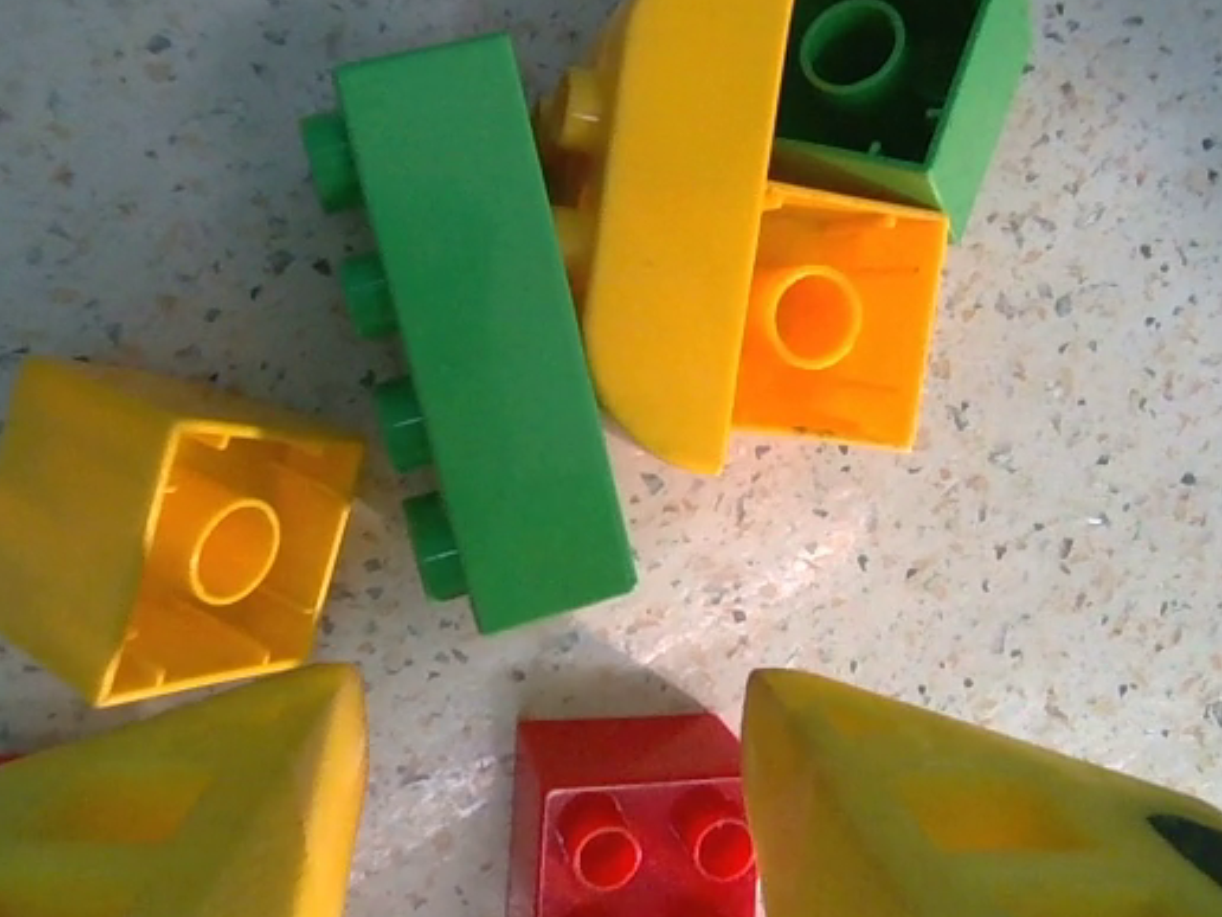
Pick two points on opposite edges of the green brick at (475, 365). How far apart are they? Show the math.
Real span ~ 6.2 cm
Edges: (398, 55), (538, 616)
Span in pixels = sqrt((538 - 398)**2 + (616 - 55)**2) = 578 px
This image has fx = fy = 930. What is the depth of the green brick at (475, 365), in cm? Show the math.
Distance = focal length * real span / span in pixels = 930 * 6.2 / 578 = 10.0 cm
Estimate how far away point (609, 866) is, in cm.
11.8
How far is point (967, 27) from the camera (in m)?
0.115
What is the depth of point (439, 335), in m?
0.098
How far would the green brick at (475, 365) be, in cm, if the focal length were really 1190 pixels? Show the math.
Distance = focal length * real span / span in pixels = 1190 * 6.2 / 578 = 12.8 cm
